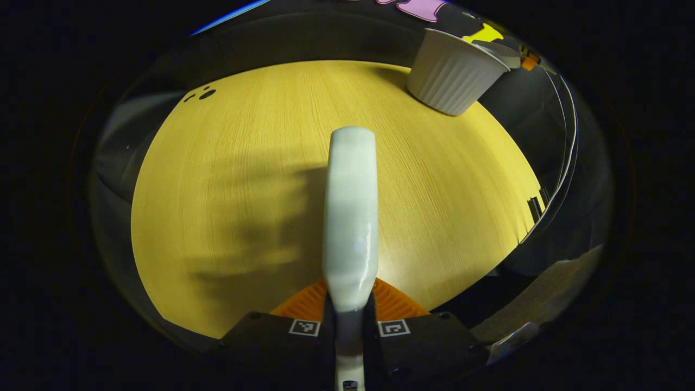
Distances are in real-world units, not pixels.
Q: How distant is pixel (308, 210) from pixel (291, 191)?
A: 2.7 cm
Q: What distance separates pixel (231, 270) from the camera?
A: 13.2 cm
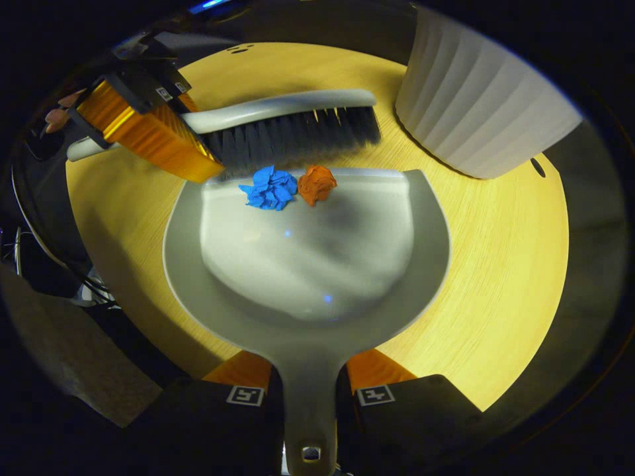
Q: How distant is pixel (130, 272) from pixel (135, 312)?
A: 5.9 cm
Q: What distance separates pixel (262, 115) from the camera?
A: 11.2 cm
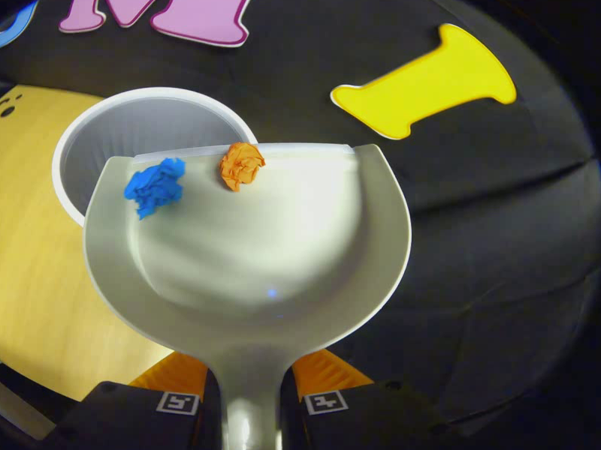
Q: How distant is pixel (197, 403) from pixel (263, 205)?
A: 14.7 cm
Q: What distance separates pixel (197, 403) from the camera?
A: 5.5 cm
